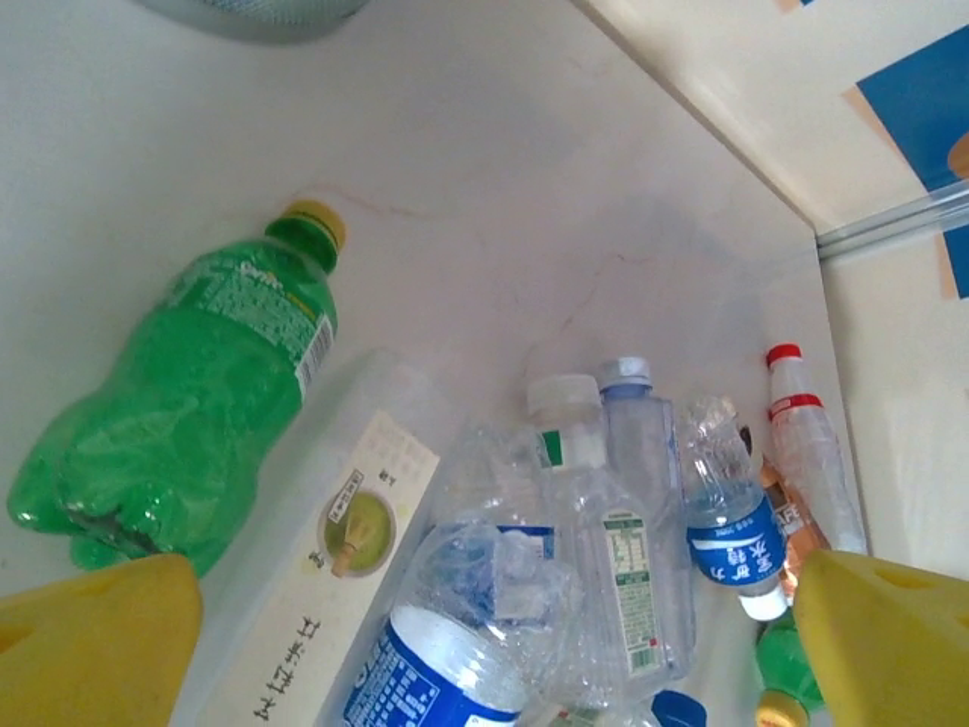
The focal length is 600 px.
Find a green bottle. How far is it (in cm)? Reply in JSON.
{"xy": [183, 394], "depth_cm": 17.2}
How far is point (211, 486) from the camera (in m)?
0.17
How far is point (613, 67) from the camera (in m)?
0.54
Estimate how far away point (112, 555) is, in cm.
17.0
